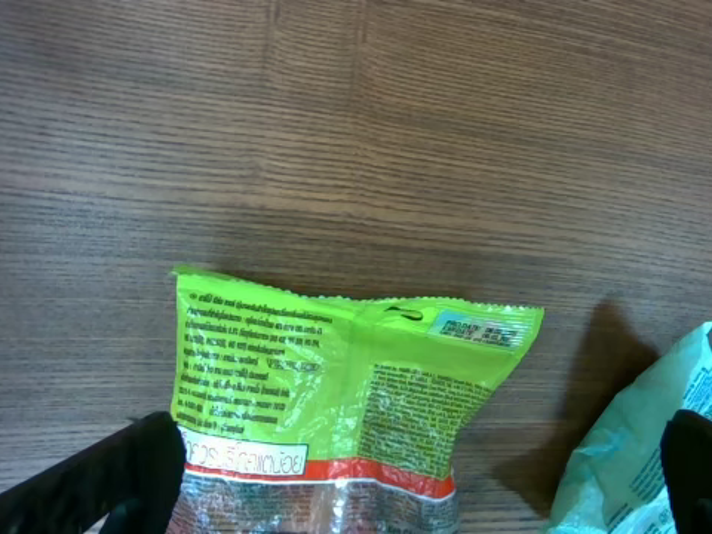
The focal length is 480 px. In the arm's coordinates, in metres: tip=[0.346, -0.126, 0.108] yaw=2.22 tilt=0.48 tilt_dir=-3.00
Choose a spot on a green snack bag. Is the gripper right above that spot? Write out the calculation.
Green snack bag: pixel (333, 386)
Where the gripper would land: (363, 347)
Offset right in the picture ≈ -0.012 m
Offset up in the picture ≈ -0.014 m
Picture right, in the arm's axes = (cos(yaw), sin(yaw)) = (cos(2.22), sin(2.22)) = (-0.605, 0.797)
Picture up, in the arm's axes = (-sin(yaw), cos(yaw)) = (-0.797, -0.605)
Move = offset right × picture right + offset up × picture up = -0.012 × (-0.605, 0.797) + (-0.014) × (-0.797, -0.605) = (0.018, -0.001) m
Goal = tip + move = (0.346, -0.126) + (0.018, -0.001) = (0.364, -0.127) m
Length of the move = √(0.018² + (-0.001)²) = 0.018 m
Lined up (within 0.02 m)? 0.018 < 0.02, so yes
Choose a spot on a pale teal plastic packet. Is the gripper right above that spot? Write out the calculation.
Pale teal plastic packet: pixel (613, 491)
Where the gripper would land: (363, 347)
Offset right in the picture ≈ 0.112 m
Offset up in the picture ≈ -0.070 m
Picture right, in the arm's axes = (cos(yaw), sin(yaw)) = (cos(2.22), sin(2.22)) = (-0.605, 0.797)
Picture up, in the arm's axes = (-sin(yaw), cos(yaw)) = (-0.797, -0.605)
Move = offset right × picture right + offset up × picture up = 0.112 × (-0.605, 0.797) + (-0.070) × (-0.797, -0.605) = (-0.012, 0.132) m
Goal = tip + move = (0.346, -0.126) + (-0.012, 0.132) = (0.334, 0.006) m
Length of the move = √((-0.012)² + 0.132²) = 0.133 m
Lined up (within 0.02 m)? 0.133 ≥ 0.02, so no
